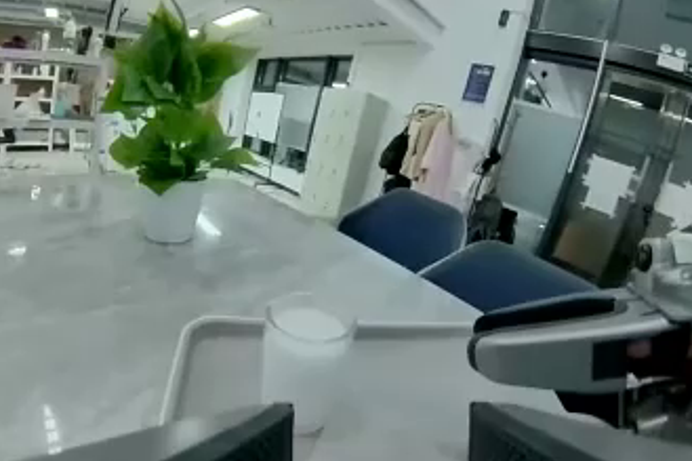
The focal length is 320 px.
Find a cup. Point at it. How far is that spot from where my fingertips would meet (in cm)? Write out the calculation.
Where the fingertips would meet: at (403, 395), depth ≈ 11.0 cm
Cup: at (306, 354), depth ≈ 17.3 cm
Forward = object depth − fingertip depth = 17.3 − 11.0 = 6.3 cm
Right of the fingertips ≈ -5.1 cm
Down from the fingertips ≈ 0.6 cm
Distance = √(forward² + right² + down²) = √(6.3² + (-5.1)² + 0.6²) = 8.1 cm
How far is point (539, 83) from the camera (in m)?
3.176
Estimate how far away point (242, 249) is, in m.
0.474
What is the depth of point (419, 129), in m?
3.279
